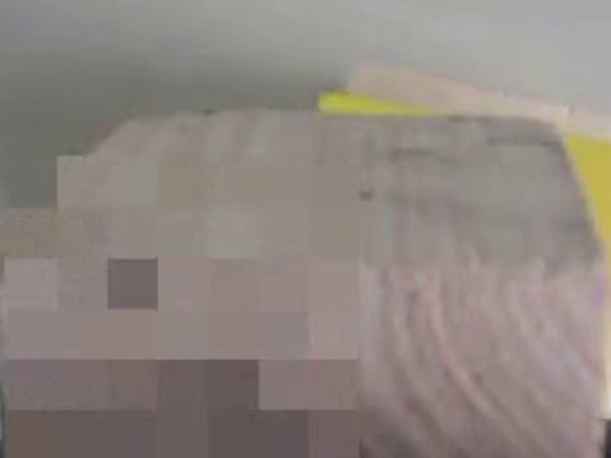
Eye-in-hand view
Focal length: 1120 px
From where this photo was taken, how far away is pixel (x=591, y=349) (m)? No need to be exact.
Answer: 0.09 m
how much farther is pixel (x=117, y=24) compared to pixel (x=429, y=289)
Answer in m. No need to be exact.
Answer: 0.29 m
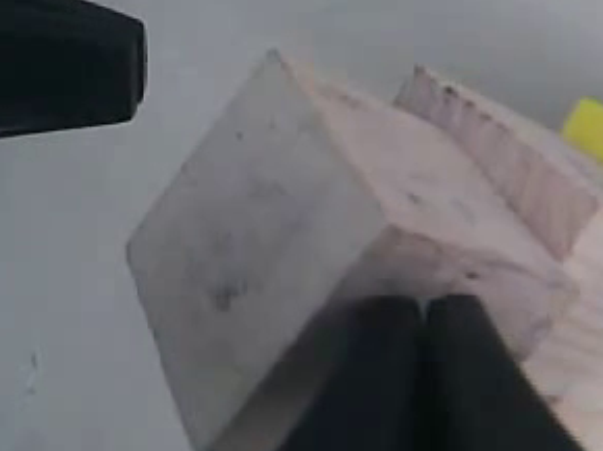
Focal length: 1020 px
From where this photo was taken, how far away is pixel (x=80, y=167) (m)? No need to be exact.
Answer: 0.65 m
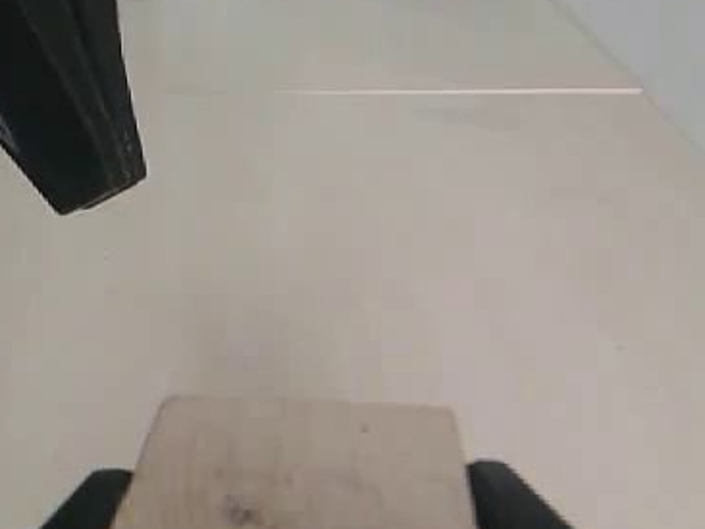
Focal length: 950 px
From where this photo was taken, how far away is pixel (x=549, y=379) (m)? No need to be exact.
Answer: 0.49 m
